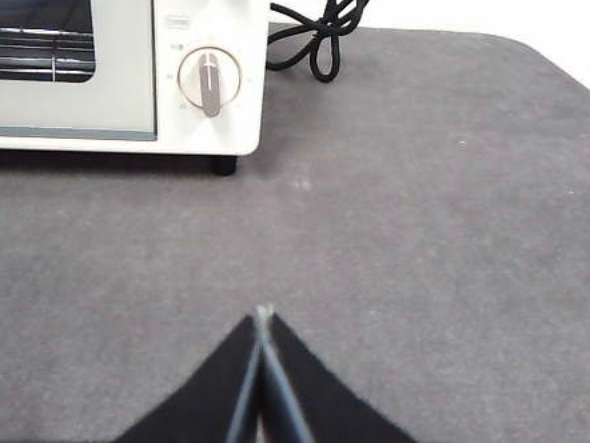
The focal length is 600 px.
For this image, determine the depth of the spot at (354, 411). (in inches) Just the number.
3.5
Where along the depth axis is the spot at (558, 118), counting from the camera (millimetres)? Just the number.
570
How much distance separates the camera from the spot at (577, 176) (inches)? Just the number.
18.8
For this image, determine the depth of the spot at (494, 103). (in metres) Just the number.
0.585
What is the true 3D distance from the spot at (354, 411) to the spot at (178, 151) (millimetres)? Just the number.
308
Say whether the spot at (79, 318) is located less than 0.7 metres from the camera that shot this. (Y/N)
Y.
